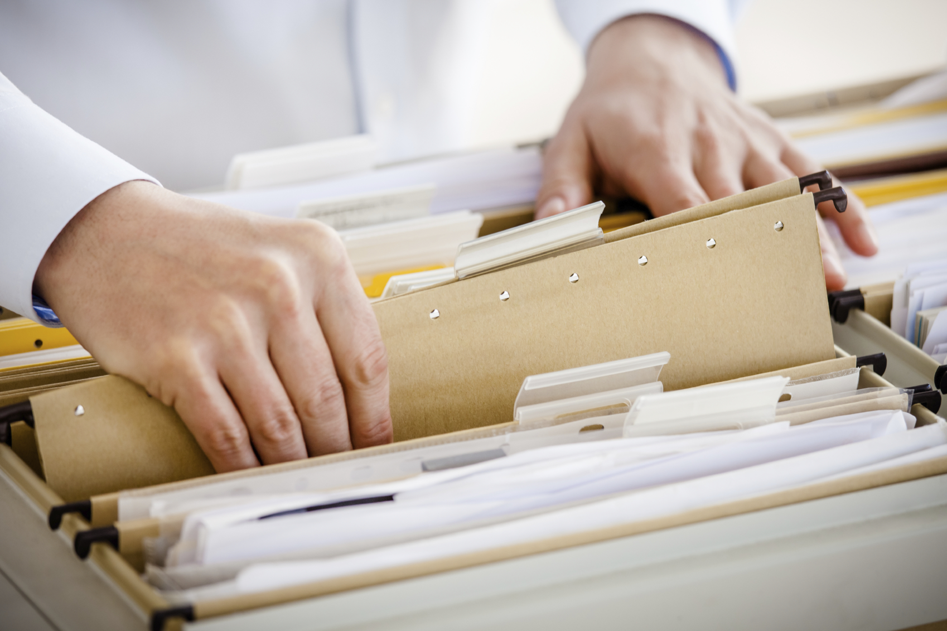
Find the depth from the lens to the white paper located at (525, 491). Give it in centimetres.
Roughly 33.8cm from the viewpoint.
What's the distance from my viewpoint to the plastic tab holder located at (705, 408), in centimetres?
Approximately 35.3cm.
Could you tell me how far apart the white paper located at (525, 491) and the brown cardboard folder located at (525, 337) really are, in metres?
Around 0.075m, point to point.
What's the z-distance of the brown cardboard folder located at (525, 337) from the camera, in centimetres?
About 38.7cm from the camera.
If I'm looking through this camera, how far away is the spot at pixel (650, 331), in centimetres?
It's about 39.1cm away.
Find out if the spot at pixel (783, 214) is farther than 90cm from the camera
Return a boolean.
False
